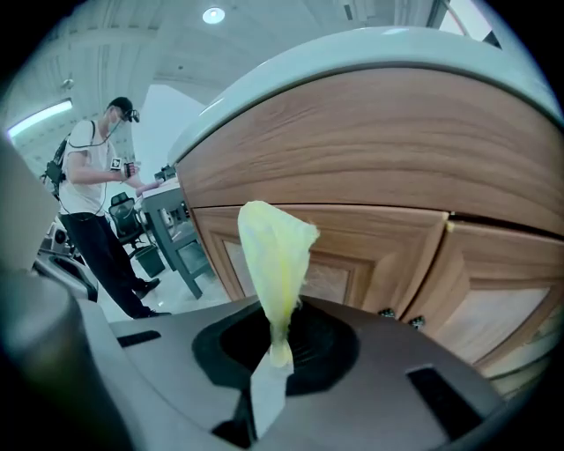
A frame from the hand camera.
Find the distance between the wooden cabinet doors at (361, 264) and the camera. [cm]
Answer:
8.1 centimeters
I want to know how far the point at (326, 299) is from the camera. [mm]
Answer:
119 millimeters
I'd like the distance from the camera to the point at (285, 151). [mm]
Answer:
74 millimeters
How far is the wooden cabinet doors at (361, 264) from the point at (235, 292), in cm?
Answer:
23.2 centimeters
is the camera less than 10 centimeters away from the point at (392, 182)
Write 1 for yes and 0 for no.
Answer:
1
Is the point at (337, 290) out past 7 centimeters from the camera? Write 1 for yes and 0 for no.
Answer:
1
